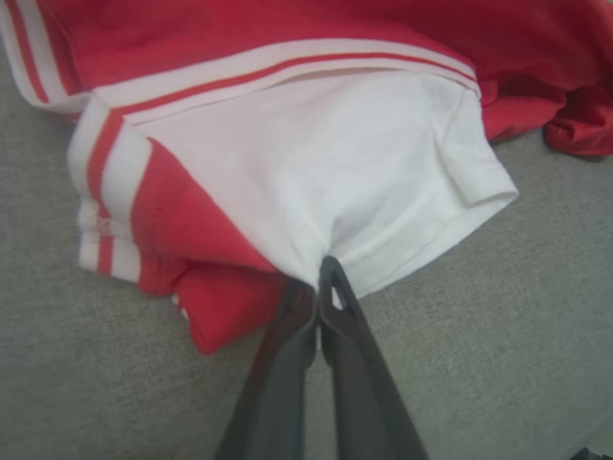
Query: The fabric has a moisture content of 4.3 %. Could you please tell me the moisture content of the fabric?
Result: 4.3 %
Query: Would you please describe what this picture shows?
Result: A dark two-fingered gripper is pinching the white part of a crumpled red and white garment with striped trim, which lies on a plain grey surface.
Query: The spot at pixel column 329, row 158 or pixel column 293, row 330: which one is farther away from the camera?
Result: Comparing how far the spot at pixel column 329, row 158 and pixel column 293, row 330 are from the camera, the farther is the spot at pixel column 329, row 158.
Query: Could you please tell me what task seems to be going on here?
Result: Handling or folding clothing
